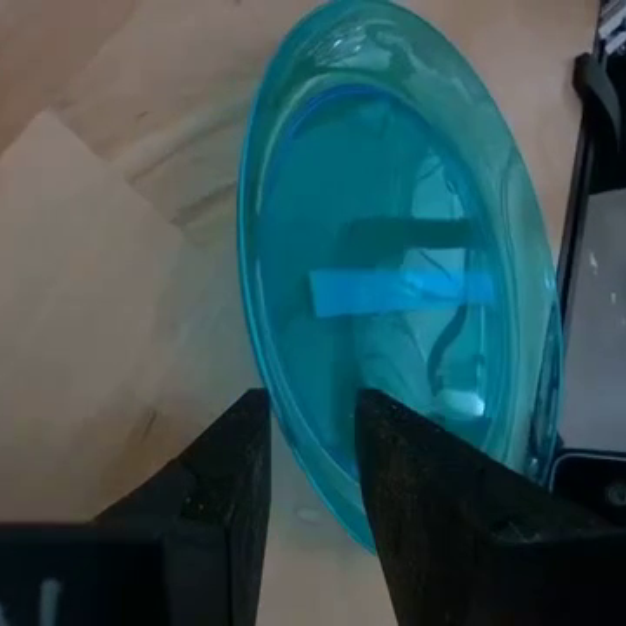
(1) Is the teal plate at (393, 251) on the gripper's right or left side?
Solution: Right.
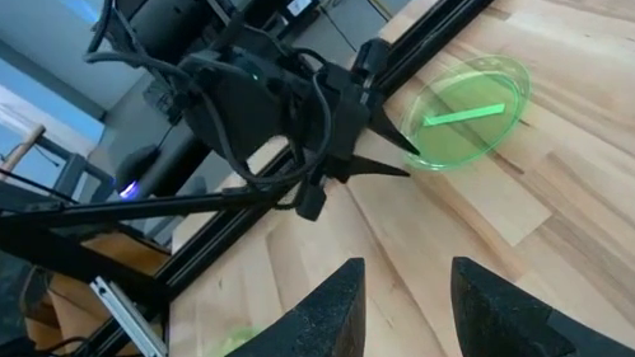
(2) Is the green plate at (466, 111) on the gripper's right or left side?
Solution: Right.
